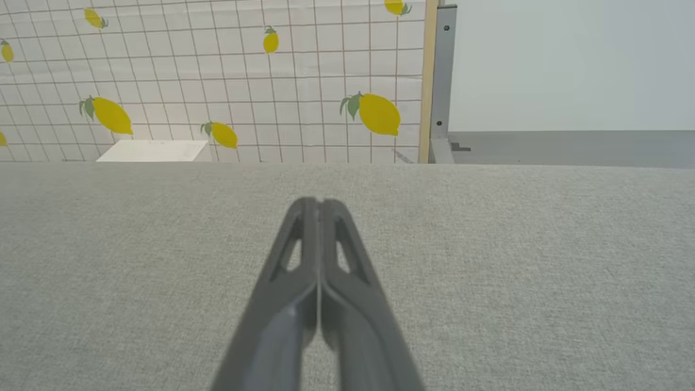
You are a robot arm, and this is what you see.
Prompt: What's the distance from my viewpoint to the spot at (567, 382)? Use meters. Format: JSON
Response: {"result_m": 0.24}

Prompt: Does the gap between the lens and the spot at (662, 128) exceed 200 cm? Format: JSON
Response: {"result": false}

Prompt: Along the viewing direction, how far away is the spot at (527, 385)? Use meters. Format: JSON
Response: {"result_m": 0.24}

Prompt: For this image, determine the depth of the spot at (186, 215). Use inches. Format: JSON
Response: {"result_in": 14}

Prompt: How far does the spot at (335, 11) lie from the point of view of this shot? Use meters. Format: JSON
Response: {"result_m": 0.82}

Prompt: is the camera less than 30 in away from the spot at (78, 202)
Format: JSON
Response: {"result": true}

